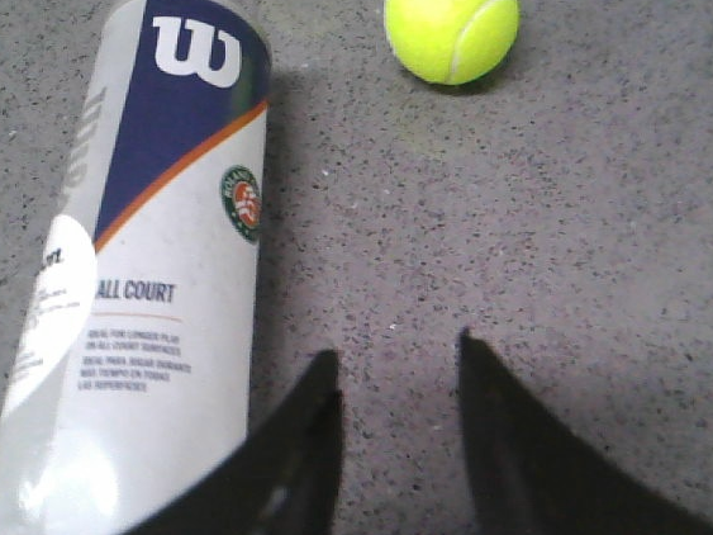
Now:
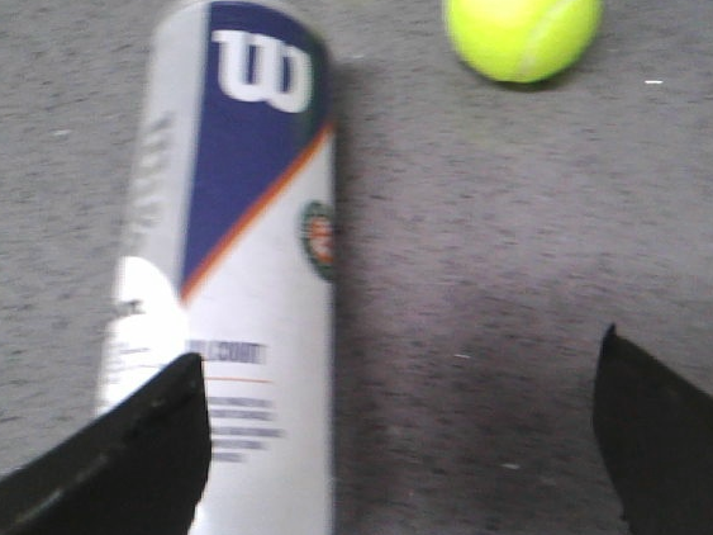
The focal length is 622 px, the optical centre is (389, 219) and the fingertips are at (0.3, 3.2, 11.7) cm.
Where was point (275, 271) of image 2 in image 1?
[192, 221]
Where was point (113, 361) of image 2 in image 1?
[34, 308]
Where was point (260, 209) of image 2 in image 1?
[183, 168]
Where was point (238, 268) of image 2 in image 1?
[154, 217]
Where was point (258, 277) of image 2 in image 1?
[174, 225]
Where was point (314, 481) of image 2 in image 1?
[222, 419]
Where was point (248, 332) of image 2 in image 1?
[160, 274]
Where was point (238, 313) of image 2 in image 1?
[151, 257]
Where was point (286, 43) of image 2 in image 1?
[224, 30]
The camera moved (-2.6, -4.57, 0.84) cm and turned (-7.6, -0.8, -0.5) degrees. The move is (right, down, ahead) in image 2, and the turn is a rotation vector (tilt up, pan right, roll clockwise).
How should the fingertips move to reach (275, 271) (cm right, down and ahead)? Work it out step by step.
Match in image 1: (192, 221)
Lens distortion: small
Corrected for the turn = (192, 221) rotated by (7.6, 0.8, 0.5) degrees = (200, 137)
Disparity in y = 137 − 271 = -134 px
Pixels from centre = 137 − 219 = -82 px
Depth = (focal length × move down − pixels from centre × move ahead) ÷ disparity = (622 × (-4.57) − (-82) × 0.84) ÷ (-134) = (-2842.54 − (-68.88)) ÷ (-134) = -2773.66 ÷ (-134) = 20.7 cm
Right of the camera = (x − centre x) × depth ÷ focal length = (275 − 389) × 20.7 ÷ 622 = -3.8 cm
Down from the camera = (y − centre y) × depth ÷ focal length = (271 − 219) × 20.7 ÷ 622 = 1.7 cm
From the fingertips = (right, down, depth) − fingertips = (-3.8, 1.7, 20.7) − (0.3, 3.2, 11.7) = (-4.1, -1.5, 9.0) cm
Is that point where the fingertips would close? no
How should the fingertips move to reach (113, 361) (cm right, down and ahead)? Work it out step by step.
Match in image 1: (34, 308)
Lens distortion: small
Corrected for the turn = (34, 308) rotated by (7.6, 0.8, 0.5) degrees = (48, 222)
Disparity in y = 222 − 361 = -139 px
Pixels from centre = 222 − 219 = 3 px
Depth = (focal length × move down − pixels from centre × move ahead) ÷ disparity = (622 × (-4.57) − 3 × 0.84) ÷ (-139) = (-2842.54 − 2.52) ÷ (-139) = -2845.06 ÷ (-139) = 20.5 cm
Right of the camera = (x − centre x) × depth ÷ focal length = (113 − 389) × 20.5 ÷ 622 = -9.1 cm
Down from the camera = (y − centre y) × depth ÷ focal length = (361 − 219) × 20.5 ÷ 622 = 4.7 cm
From the fingertips = (right, down, depth) − fingertips = (-9.1, 4.7, 20.5) − (0.3, 3.2, 11.7) = (-9.4, 1.5, 8.8) cm
Is that point where the fingertips would close? no
